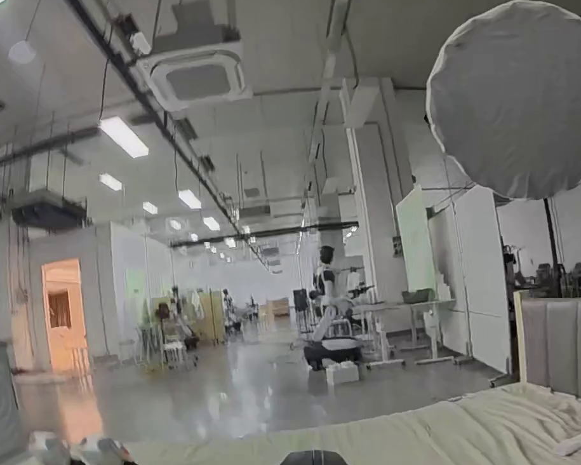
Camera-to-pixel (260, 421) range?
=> 2.67 m
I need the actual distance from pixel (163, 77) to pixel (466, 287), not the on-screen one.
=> 3.78 m
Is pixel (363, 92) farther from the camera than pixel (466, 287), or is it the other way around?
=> pixel (363, 92)
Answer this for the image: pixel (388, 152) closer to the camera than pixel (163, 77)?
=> no
